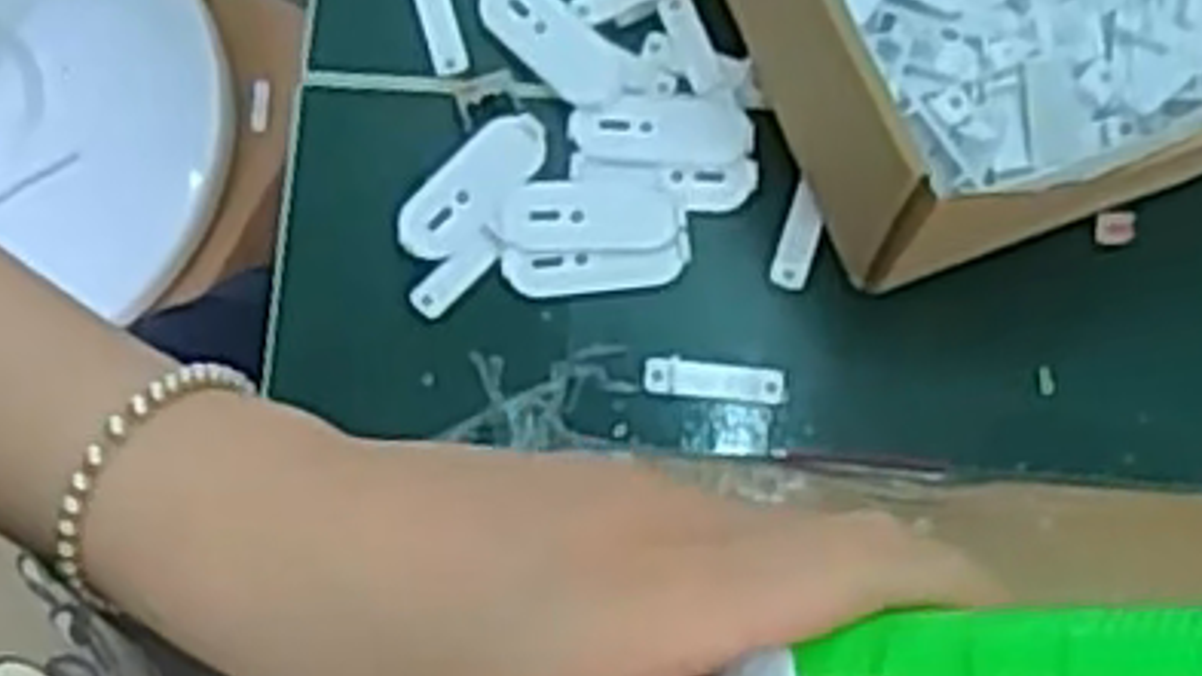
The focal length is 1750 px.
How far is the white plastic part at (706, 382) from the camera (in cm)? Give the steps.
Edge pixels: (642, 373), (787, 390)
True size ≈ 4.0 cm
Size in the image = sqrt((787 - 642)^2 + (390 - 373)^2) = 146 px
Depth = focal length * true size / size in the image = 1750 * 4.0 / 146 = 47.9 cm
